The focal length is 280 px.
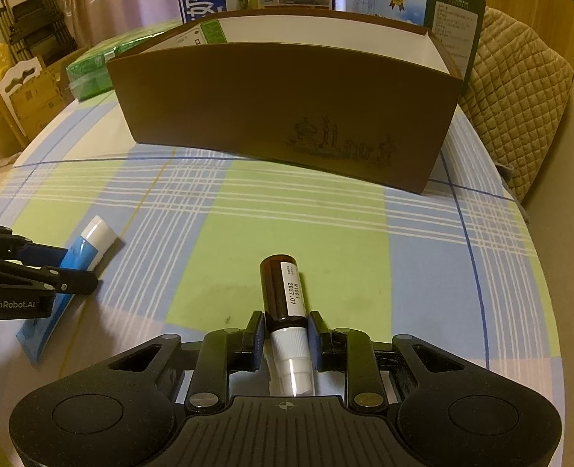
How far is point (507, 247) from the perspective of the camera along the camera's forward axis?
0.201 m

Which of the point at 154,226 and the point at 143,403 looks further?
the point at 154,226

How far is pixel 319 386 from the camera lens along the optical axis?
0.435ft

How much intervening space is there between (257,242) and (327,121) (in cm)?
11.4

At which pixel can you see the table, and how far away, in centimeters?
(418,273), 19.1 centimeters

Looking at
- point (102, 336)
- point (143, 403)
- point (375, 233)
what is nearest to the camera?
point (143, 403)

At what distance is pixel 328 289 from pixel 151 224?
0.161 m

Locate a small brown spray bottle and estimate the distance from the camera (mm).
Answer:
(281, 288), 144 mm

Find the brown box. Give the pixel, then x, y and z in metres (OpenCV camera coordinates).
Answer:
(287, 103), at (0.000, -0.108, 0.217)

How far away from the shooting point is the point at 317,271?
196 millimetres

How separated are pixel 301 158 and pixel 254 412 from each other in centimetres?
23.6

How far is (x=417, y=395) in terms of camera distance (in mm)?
53

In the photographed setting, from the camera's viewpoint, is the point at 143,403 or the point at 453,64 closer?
the point at 143,403

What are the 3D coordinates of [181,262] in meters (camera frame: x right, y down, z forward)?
(-0.080, 0.021, 0.203)

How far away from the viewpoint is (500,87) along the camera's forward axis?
0.445 metres

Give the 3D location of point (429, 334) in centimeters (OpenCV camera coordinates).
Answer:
(9.4, 6.5, 16.0)

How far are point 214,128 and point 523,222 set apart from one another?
33.6cm

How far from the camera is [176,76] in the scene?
0.220m

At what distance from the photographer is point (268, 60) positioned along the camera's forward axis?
0.620 feet

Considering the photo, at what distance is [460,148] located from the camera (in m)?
0.291

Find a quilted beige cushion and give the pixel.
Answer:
[520,96]
